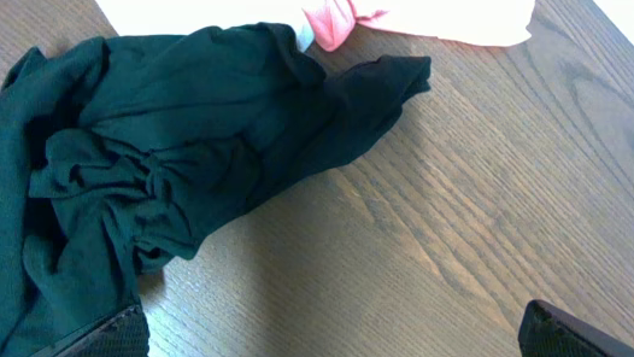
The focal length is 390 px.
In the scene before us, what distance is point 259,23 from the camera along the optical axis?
215 mm

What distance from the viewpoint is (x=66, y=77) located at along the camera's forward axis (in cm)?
19.0

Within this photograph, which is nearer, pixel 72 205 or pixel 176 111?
pixel 72 205

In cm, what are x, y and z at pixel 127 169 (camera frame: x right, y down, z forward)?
(-9.4, -0.4, 19.5)

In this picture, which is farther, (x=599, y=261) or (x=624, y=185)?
(x=624, y=185)

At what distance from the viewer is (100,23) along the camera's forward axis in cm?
24.9

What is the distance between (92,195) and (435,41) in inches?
11.22

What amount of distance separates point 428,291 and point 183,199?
0.639ft

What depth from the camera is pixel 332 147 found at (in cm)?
23.4

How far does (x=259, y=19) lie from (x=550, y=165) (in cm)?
28.7

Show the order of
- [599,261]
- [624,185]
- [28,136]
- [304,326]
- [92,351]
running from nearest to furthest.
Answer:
[92,351], [28,136], [304,326], [599,261], [624,185]

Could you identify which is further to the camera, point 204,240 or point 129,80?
point 204,240

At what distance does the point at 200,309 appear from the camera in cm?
24.6

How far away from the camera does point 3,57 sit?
0.755ft

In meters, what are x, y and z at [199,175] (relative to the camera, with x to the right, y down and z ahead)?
(-0.063, -0.002, 0.212)

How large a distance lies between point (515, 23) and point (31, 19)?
0.36 m

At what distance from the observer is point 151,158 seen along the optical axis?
0.20 metres

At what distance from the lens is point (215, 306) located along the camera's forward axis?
0.817ft

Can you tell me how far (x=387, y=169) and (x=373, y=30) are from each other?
113 mm

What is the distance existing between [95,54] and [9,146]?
0.220ft

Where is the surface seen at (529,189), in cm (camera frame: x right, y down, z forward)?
(19.1, 1.0, 34.5)

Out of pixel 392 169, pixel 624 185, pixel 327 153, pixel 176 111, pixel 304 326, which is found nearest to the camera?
pixel 176 111

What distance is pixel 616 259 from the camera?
0.37 meters
